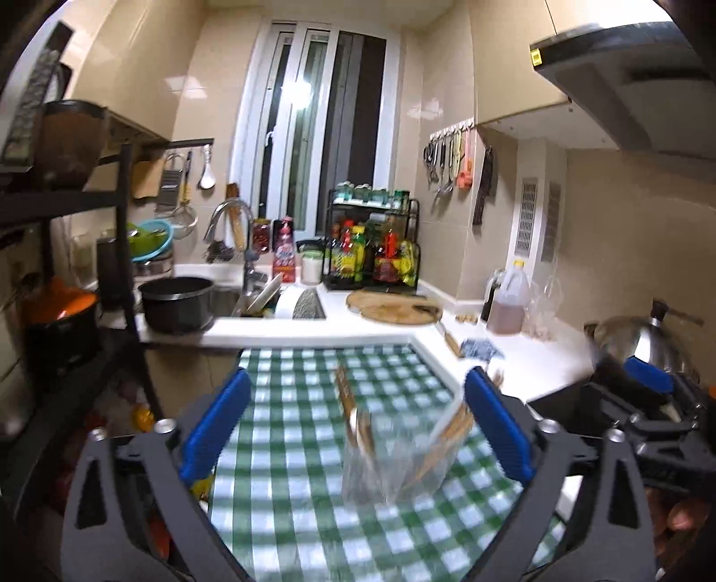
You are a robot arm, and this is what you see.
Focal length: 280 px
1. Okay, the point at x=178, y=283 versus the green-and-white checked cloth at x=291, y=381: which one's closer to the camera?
The green-and-white checked cloth at x=291, y=381
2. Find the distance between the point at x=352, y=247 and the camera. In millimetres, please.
1131 mm
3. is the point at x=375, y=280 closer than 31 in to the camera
No
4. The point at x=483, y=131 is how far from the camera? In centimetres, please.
78 cm
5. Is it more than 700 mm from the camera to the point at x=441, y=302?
Yes
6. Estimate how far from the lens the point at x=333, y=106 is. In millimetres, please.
1138 mm
